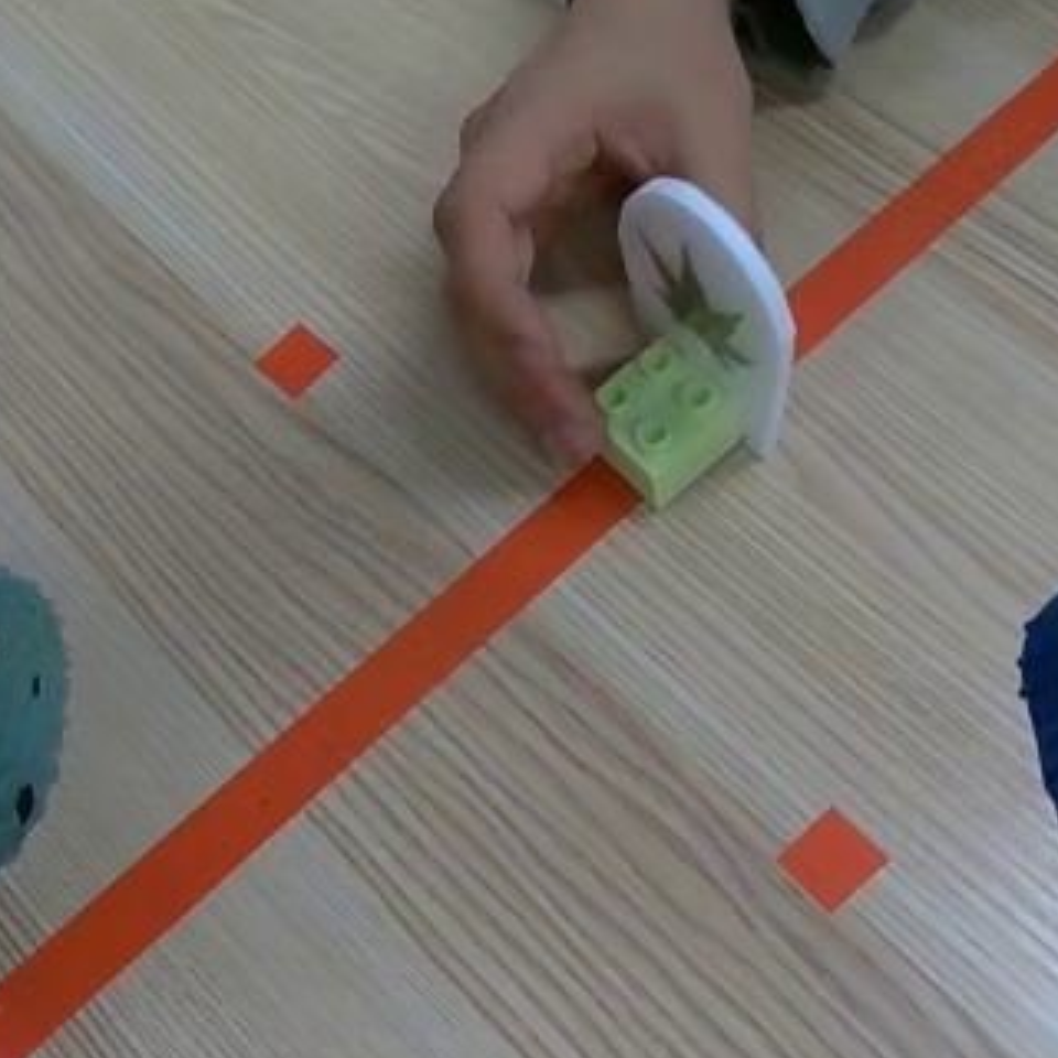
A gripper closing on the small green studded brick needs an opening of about 3.7 centimetres.
